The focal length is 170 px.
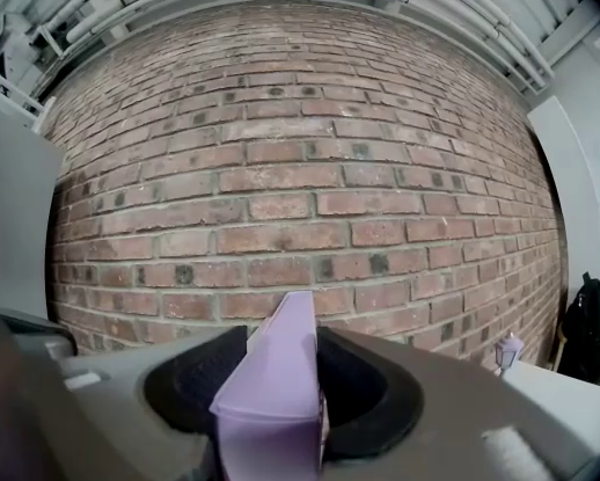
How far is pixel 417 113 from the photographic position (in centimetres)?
39.4

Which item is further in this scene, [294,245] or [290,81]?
[290,81]

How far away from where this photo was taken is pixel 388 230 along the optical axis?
333 mm

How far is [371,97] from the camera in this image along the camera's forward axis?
14.92 inches

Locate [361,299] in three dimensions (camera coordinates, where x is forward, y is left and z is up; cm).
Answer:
(31.1, -11.6, -10.9)

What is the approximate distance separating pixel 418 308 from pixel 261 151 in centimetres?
45.8

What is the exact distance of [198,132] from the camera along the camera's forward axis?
31.5 cm

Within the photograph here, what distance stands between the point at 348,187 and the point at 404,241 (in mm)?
159

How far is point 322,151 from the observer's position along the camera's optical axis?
1.109 feet

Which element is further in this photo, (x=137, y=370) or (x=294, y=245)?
(x=294, y=245)

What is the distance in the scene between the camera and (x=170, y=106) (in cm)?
31.8

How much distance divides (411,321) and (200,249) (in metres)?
0.441

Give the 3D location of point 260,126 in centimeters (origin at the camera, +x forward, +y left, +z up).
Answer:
(33.1, 8.1, 24.6)

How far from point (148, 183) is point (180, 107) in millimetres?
225

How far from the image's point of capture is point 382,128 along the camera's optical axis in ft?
1.203

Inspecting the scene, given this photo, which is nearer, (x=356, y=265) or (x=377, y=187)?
(x=356, y=265)

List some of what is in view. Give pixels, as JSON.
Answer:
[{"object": "folder", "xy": [272, 409]}]

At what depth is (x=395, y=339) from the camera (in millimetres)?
310
